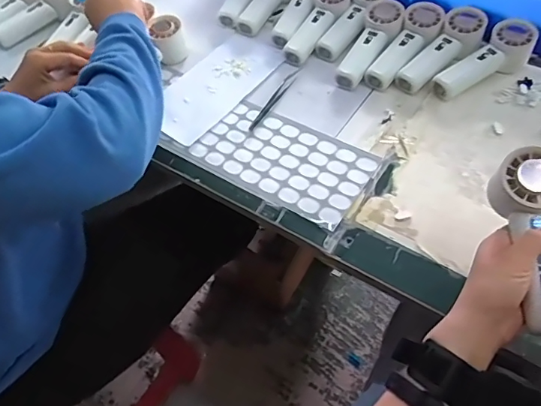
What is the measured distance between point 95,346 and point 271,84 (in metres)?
0.665

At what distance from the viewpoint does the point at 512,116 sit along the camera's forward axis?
66.7 cm

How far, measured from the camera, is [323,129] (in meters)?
0.646

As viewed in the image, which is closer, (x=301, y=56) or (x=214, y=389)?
(x=301, y=56)

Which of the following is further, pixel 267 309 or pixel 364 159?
pixel 267 309

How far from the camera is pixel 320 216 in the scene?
0.562 metres

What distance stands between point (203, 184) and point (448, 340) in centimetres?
34.4

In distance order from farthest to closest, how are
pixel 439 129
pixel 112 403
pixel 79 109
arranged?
pixel 112 403, pixel 439 129, pixel 79 109

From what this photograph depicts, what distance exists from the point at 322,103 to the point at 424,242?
0.849ft

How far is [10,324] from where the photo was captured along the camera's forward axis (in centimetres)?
56.4

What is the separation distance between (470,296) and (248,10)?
58.7 cm

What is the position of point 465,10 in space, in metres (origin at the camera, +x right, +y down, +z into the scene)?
(0.310, -0.306, 0.728)

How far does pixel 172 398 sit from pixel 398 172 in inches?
33.63

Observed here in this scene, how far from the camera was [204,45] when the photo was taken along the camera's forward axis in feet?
2.515

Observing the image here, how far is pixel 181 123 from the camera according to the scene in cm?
65.9

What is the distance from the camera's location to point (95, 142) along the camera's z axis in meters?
0.421

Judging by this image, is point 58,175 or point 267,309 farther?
point 267,309

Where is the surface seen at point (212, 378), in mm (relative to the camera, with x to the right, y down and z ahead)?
(-145, 440, 1179)

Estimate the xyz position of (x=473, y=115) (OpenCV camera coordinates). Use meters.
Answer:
(0.291, -0.125, 0.662)

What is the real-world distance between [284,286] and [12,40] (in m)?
0.790

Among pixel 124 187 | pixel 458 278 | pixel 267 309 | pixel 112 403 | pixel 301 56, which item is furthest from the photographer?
pixel 267 309

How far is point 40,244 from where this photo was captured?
1.844 ft

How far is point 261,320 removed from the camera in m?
1.289
